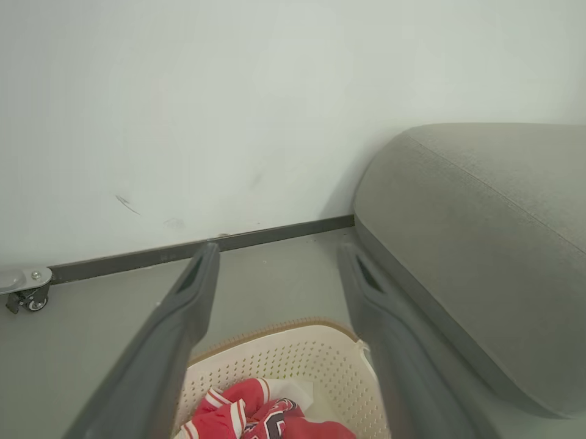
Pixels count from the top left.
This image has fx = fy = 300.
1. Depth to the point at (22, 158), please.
Estimated at 16.9 in.
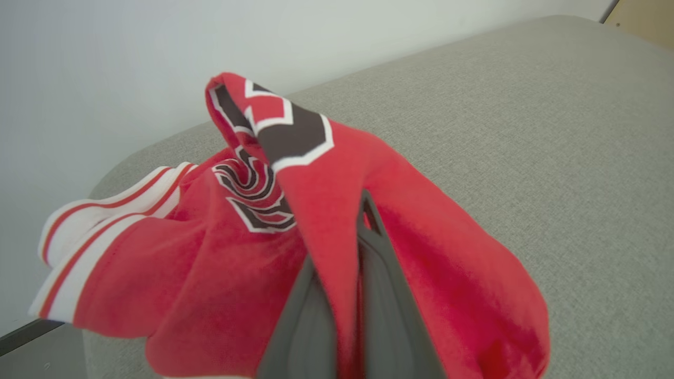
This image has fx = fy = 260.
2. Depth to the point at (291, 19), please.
Estimated at 12.6 in.
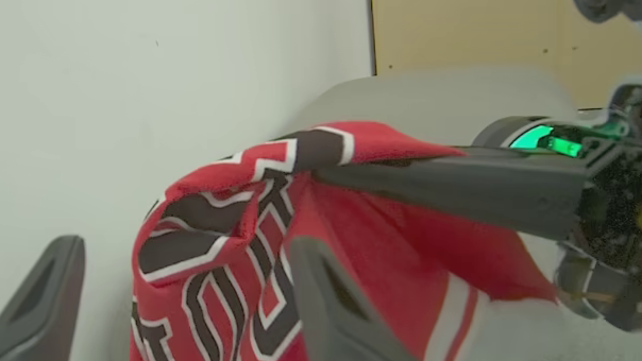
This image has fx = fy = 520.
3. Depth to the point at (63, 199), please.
Estimated at 22.7 in.
